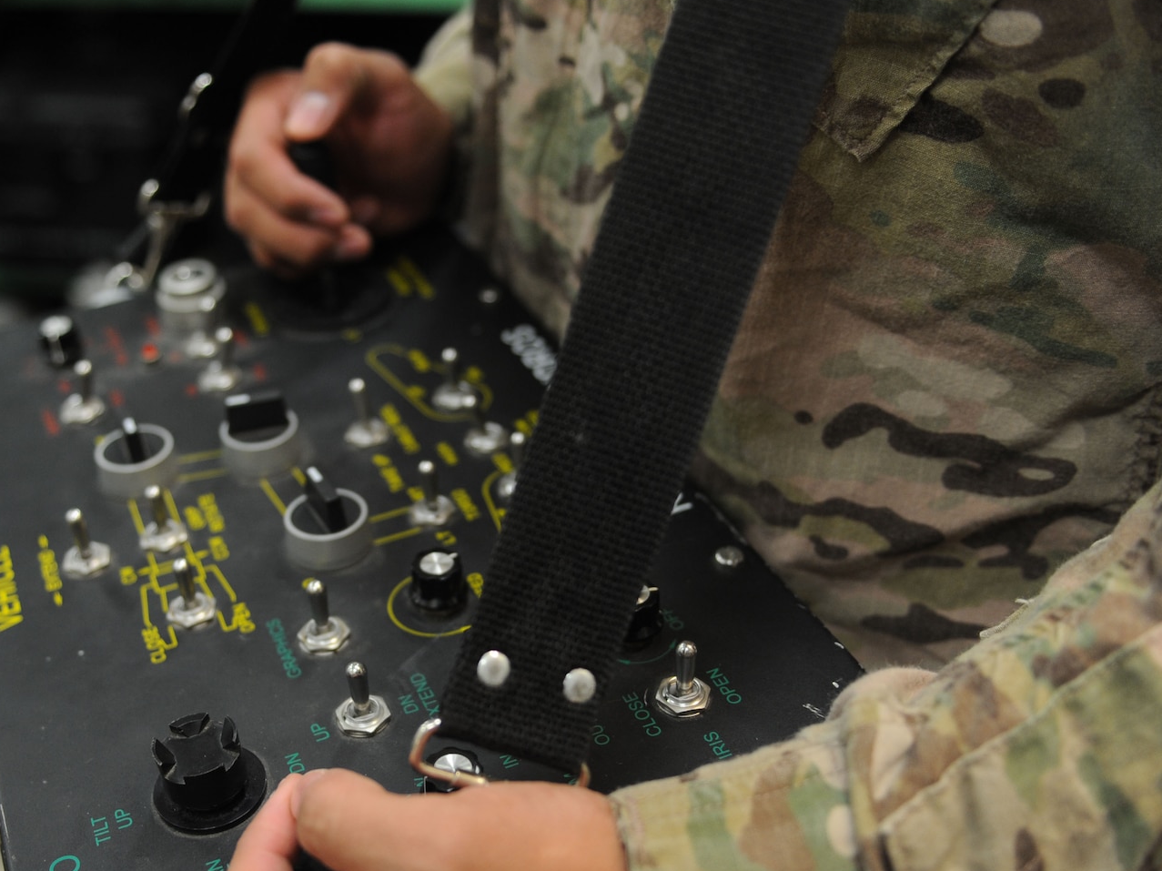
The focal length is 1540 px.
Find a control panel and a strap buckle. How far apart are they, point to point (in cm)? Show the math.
Control panel: pixel (277, 607), depth ≈ 58.0 cm
Strap buckle: pixel (452, 773), depth ≈ 48.6 cm
Difference across the image ≈ 8.3 cm
Depth difference = 58.0 - 48.6 = 9.4 cm
Distance = √(difference across the image² + depth difference²) = √(8.3² + 9.4²) = 12.5 cm
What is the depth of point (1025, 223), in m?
0.526
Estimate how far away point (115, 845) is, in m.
0.502
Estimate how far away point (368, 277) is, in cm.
76.0
